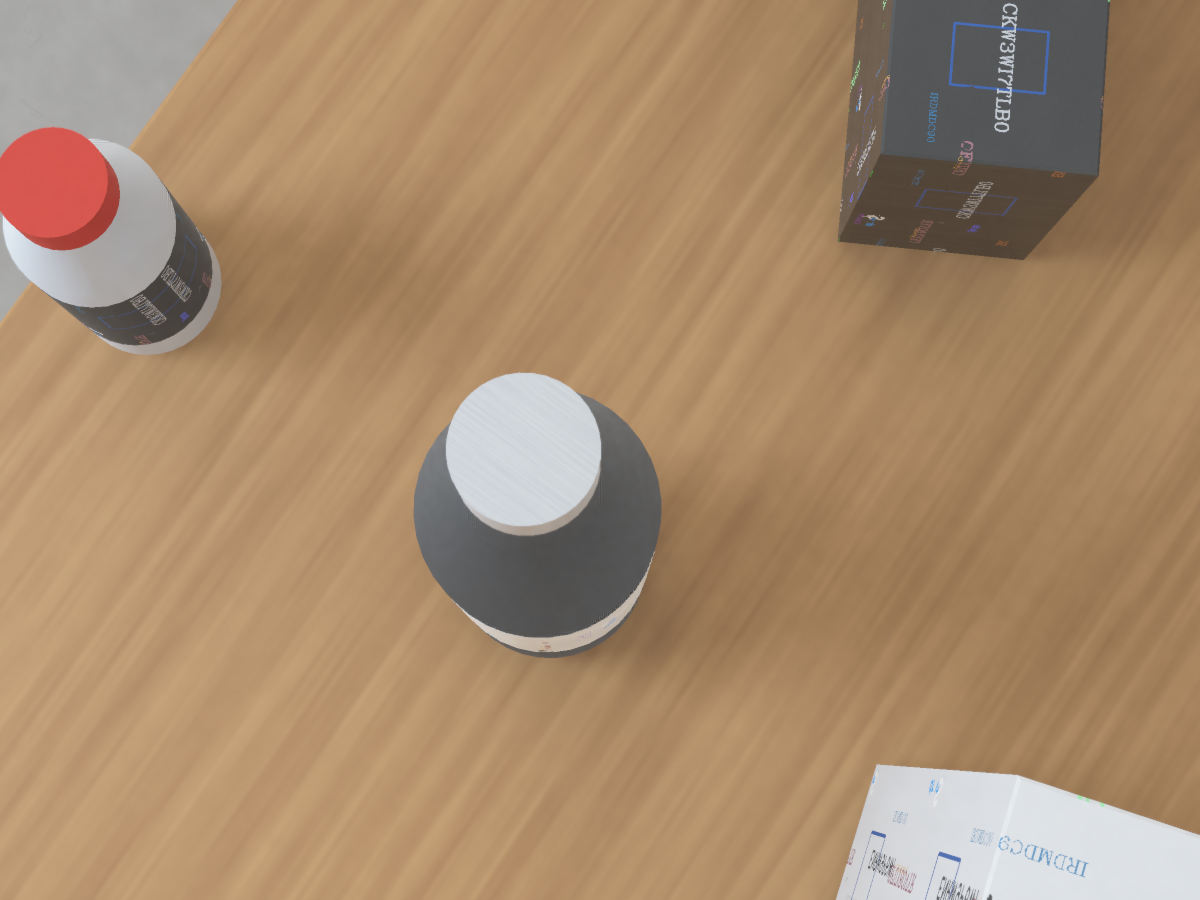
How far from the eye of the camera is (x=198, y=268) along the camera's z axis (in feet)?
1.88

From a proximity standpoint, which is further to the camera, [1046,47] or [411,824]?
[411,824]

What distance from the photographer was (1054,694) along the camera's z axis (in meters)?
0.59

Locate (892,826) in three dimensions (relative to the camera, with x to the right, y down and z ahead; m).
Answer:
(0.080, 0.103, 0.519)

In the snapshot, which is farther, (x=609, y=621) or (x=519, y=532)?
(x=609, y=621)

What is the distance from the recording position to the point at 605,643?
0.59 m

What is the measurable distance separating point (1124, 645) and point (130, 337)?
321mm

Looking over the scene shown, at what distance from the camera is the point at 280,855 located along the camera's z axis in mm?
580

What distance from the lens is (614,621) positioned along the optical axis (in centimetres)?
52.2

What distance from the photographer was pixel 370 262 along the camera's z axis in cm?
60.8

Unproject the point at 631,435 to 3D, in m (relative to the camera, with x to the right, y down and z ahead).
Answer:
(0.008, -0.003, 0.456)

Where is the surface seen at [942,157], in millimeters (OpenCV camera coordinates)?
(94, -80, 518)

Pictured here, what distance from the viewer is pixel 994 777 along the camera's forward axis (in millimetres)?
411

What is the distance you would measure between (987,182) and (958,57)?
3.6 centimetres

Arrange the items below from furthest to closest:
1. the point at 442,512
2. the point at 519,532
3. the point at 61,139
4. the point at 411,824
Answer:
the point at 411,824, the point at 61,139, the point at 442,512, the point at 519,532

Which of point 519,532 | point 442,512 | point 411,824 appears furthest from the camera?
point 411,824

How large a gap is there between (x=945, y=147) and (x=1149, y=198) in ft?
0.41

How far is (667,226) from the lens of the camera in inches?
24.04

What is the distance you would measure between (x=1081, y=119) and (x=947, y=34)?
0.04 m

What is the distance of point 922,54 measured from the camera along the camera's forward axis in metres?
0.52

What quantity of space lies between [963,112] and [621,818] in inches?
9.22

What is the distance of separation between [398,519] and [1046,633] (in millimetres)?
206
